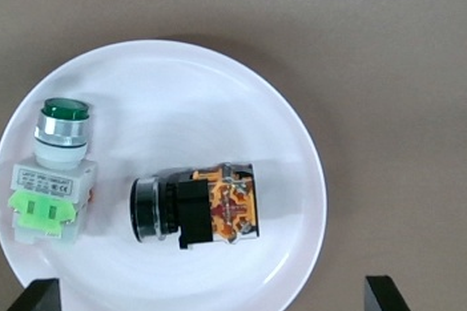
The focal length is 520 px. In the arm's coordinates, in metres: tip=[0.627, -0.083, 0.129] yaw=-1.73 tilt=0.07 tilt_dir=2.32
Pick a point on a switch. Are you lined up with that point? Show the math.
Switch: at (201, 210)
Where the gripper would land: (233, 173)
Offset right in the picture ≈ -0.016 m
Offset up in the picture ≈ -0.018 m
Picture right, in the arm's axes = (cos(yaw), sin(yaw)) = (cos(-1.73), sin(-1.73)) = (-0.159, -0.987)
Picture up, in the arm's axes = (-sin(yaw), cos(yaw)) = (0.987, -0.159)
Move = offset right × picture right + offset up × picture up = -0.016 × (-0.159, -0.987) + (-0.018) × (0.987, -0.159) = (-0.015, 0.019) m
Target = tip + move = (0.627, -0.083) + (-0.015, 0.019) = (0.612, -0.064) m
Length of the move = √((-0.015)² + 0.019²) = 0.024 m
Lined up (within 0.02 m)? 0.024 ≥ 0.02, so no
